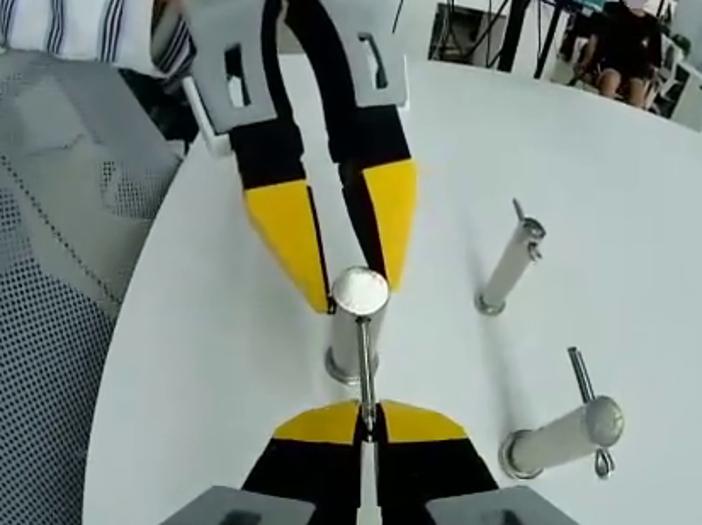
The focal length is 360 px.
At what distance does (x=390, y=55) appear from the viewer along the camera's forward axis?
124 mm

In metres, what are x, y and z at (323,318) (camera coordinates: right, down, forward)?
(-0.014, 0.029, 0.187)

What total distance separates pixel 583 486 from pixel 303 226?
0.602ft

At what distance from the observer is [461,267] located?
0.213 m

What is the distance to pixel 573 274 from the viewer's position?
214 millimetres

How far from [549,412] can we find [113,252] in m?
0.286

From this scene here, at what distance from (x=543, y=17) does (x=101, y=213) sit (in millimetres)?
2110

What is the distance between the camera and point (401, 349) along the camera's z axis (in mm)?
178

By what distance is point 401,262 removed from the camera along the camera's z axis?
12.9 centimetres

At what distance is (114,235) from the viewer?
0.214 m

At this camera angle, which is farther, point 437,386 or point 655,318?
point 655,318

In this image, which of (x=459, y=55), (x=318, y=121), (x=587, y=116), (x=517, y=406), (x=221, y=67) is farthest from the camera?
(x=459, y=55)

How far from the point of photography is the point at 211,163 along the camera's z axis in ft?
0.874

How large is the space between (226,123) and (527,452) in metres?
0.173

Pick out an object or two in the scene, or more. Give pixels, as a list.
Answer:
- cotter pin [366, 371]

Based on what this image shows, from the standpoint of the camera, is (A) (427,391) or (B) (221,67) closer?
(B) (221,67)

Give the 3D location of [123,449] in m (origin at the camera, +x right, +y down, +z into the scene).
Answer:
(-0.109, 0.092, 0.131)

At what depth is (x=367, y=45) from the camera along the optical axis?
0.123 m
